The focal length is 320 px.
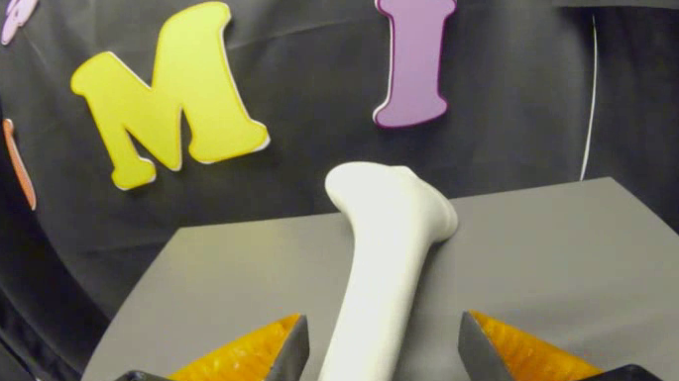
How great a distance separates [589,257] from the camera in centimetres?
20.3

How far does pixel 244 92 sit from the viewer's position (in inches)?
20.98

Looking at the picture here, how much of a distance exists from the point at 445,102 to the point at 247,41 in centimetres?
39.9

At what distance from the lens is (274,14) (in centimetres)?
47.1

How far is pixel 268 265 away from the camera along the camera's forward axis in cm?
29.0

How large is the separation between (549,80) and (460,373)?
2.000 ft

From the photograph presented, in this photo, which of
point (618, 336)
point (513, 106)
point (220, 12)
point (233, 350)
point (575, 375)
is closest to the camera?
point (575, 375)

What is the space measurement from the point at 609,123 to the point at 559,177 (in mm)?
193

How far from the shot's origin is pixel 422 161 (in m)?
0.663

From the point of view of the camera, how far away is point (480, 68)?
0.556 meters

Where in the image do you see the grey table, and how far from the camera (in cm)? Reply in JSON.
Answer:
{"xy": [596, 269], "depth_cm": 19.0}

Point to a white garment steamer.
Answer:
(387, 249)

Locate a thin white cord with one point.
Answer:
(593,90)

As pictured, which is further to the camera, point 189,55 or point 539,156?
point 539,156

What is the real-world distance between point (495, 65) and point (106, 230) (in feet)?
2.998

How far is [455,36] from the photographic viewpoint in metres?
0.525

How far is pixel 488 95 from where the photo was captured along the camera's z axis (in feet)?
1.900

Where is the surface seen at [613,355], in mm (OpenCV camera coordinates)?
(167, 120, 122)

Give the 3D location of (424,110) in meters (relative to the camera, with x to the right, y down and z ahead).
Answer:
(0.164, -0.184, 0.610)

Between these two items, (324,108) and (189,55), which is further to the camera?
(324,108)
